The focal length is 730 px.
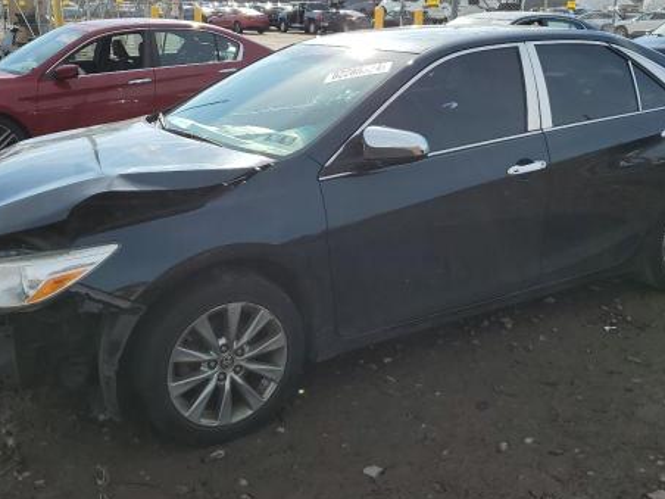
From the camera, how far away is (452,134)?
11.4 feet

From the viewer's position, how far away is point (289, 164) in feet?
10.1

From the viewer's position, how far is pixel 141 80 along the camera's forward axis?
7.57m

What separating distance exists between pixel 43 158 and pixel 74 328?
1.02 m

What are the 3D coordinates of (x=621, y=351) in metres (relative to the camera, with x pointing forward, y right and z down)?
(3.88, 1.55, 0.54)

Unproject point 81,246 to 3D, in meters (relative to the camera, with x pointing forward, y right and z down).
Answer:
(2.70, -0.93, -0.01)

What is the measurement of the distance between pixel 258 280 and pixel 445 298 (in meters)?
1.00

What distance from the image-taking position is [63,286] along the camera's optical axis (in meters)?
2.63

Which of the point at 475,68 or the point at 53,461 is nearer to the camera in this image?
the point at 53,461

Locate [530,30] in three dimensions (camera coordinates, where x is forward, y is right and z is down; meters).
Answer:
(3.93, 1.08, -1.20)

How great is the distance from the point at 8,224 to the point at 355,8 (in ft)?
128

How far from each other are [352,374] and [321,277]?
29.9 inches

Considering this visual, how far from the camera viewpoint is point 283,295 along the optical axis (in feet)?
9.96

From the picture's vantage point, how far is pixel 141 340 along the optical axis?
2.78m

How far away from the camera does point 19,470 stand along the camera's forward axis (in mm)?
2929

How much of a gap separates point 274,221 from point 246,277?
253 mm

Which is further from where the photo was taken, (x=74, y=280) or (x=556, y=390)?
(x=556, y=390)

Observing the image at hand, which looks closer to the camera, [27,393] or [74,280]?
[74,280]

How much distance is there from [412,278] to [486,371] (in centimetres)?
70

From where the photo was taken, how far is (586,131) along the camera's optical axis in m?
3.89

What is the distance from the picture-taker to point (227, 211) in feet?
9.45
